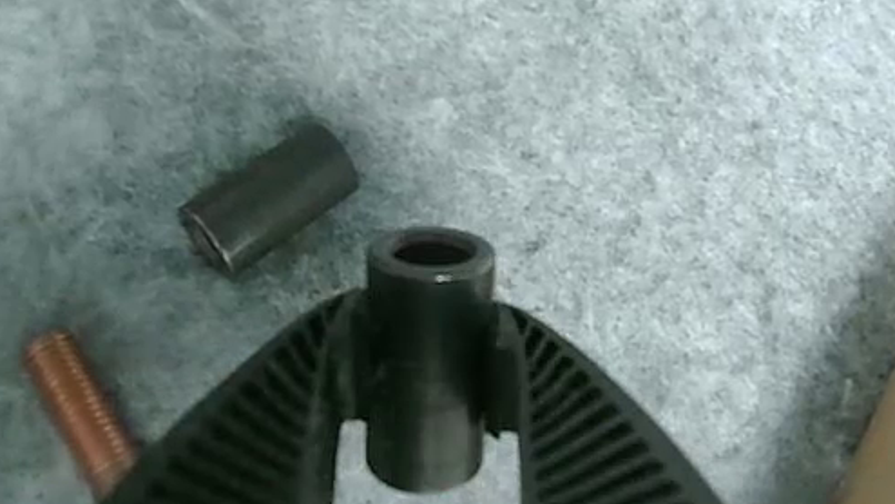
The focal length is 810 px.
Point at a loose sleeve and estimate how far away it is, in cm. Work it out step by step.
Position in the image: (269, 196)
Edge pixels: (196, 247), (344, 145)
Span in pixels = √((344 − 196)² + (247 − 145)²) = 180 px
Real span ≈ 3.6 cm
Depth = focal length × real span ÷ span in pixels = 810 × 3.6 ÷ 180 = 16.2 cm
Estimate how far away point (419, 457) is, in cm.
12.0
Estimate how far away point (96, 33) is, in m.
0.175
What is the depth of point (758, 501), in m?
0.194
